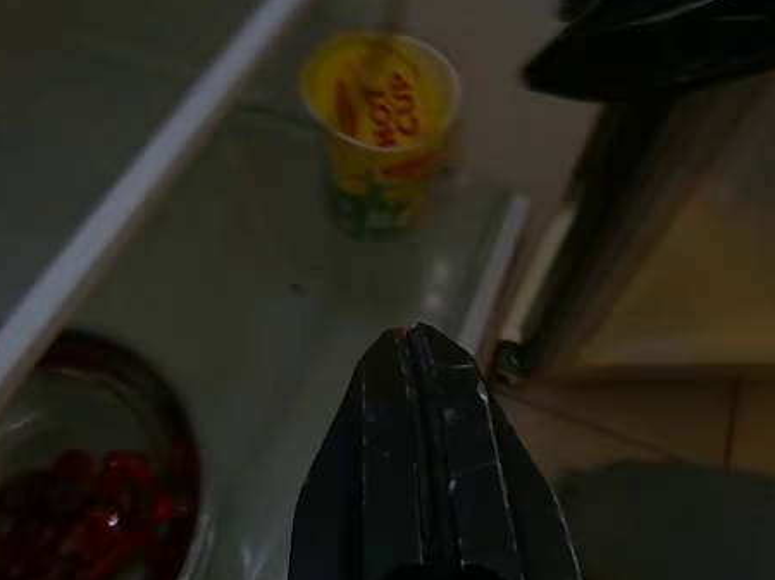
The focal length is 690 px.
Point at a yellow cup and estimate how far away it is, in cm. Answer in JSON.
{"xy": [383, 93], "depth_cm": 36.4}
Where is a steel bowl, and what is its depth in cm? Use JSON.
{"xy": [92, 403], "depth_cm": 32.0}
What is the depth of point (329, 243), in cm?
42.1
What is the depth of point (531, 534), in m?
0.07
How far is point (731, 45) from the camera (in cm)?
13.3
